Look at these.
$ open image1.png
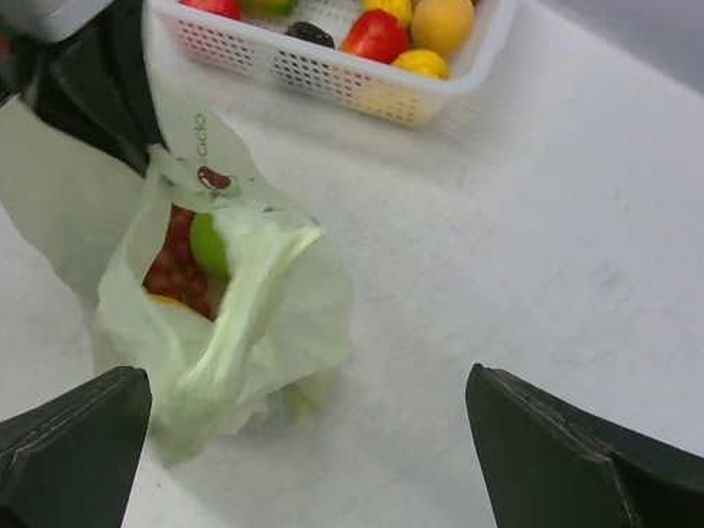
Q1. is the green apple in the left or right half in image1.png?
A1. left

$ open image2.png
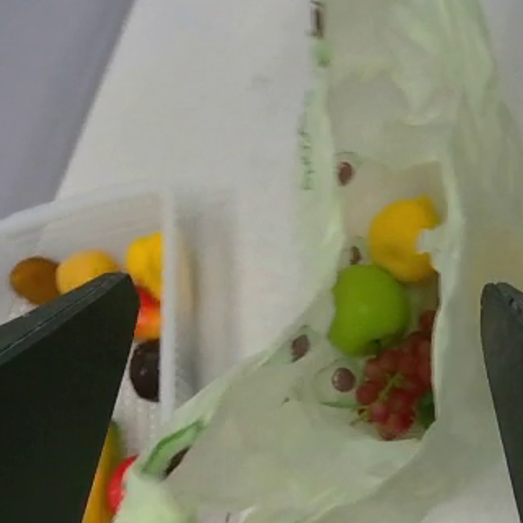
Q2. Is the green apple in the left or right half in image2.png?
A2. right

